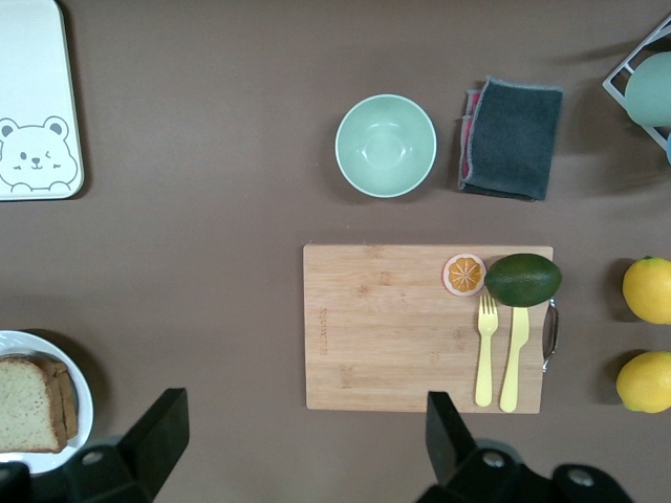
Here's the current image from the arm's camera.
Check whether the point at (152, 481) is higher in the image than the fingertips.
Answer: No
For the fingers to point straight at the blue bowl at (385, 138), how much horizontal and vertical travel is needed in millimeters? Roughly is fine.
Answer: right by 75 and up by 165
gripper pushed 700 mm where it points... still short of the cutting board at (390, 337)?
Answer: No
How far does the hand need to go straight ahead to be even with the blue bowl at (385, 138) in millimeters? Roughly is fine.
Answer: 383
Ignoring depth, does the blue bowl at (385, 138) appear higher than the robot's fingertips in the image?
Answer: Yes
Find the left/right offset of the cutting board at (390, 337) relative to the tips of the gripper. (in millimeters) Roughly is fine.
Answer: right by 87
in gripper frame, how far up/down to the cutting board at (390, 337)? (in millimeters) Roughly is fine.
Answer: down by 104
